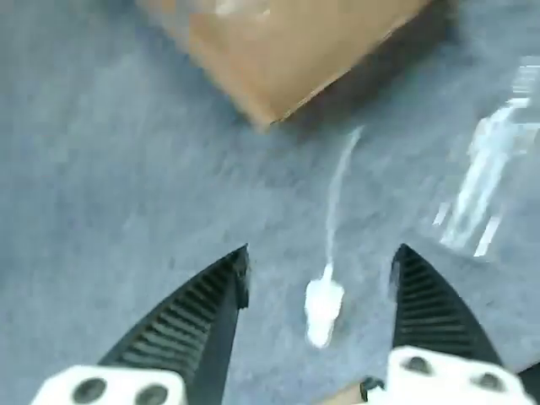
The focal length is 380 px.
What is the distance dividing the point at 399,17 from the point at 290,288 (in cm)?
17.1

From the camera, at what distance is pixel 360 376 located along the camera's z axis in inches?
10.52

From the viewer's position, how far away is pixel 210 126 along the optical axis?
23.8 cm

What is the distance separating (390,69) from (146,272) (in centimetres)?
20.4

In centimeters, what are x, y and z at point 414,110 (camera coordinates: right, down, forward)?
(8.6, -5.4, 22.5)

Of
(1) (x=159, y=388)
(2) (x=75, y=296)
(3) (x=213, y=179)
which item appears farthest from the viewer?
(2) (x=75, y=296)

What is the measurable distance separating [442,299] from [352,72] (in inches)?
6.32

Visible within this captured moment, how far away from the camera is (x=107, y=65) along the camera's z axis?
23.6 cm

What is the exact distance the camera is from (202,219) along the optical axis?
25.2 centimetres

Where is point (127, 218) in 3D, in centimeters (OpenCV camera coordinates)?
(-9.5, 1.1, 25.6)

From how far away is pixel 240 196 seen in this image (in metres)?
0.246

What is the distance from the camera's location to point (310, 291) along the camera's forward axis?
0.830 feet

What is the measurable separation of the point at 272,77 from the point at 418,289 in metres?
0.161

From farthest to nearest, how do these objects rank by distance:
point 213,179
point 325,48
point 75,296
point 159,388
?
1. point 75,296
2. point 213,179
3. point 325,48
4. point 159,388

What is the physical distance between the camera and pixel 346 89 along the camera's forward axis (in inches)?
8.90

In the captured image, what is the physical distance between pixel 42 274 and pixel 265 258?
0.161 m

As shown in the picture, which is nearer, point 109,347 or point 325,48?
point 325,48

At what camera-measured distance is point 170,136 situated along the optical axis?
0.792 ft

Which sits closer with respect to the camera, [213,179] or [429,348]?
[429,348]

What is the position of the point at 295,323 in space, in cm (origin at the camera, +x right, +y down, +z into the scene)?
(1.8, 8.4, 26.3)

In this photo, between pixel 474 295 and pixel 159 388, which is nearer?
pixel 159 388

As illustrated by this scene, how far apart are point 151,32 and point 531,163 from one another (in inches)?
9.41

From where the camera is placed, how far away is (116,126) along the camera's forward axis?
24.3 cm
